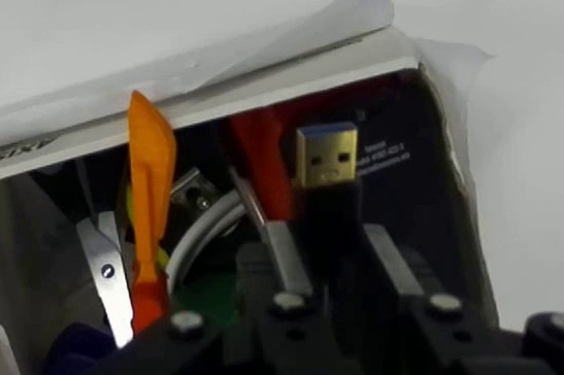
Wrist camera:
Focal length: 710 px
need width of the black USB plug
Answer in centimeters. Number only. 1.4
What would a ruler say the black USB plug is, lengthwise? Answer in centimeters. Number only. 3.5
